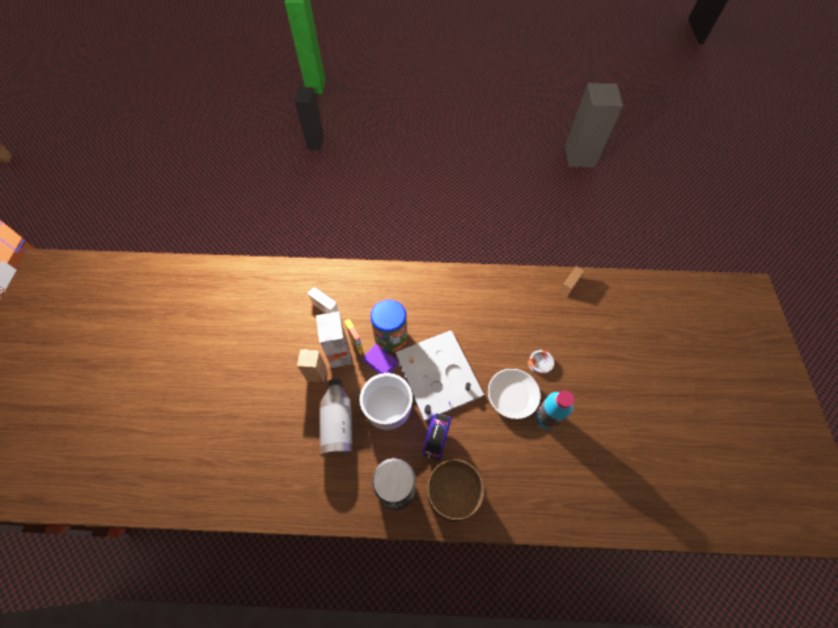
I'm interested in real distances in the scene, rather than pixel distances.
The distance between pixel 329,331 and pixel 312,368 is 8.3 cm.
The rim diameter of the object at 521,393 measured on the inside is 10.2 cm.
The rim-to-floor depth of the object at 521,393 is 2.0 cm.
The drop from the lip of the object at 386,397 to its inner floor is 5.4 cm.
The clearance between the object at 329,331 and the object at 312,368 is 0.9 cm.
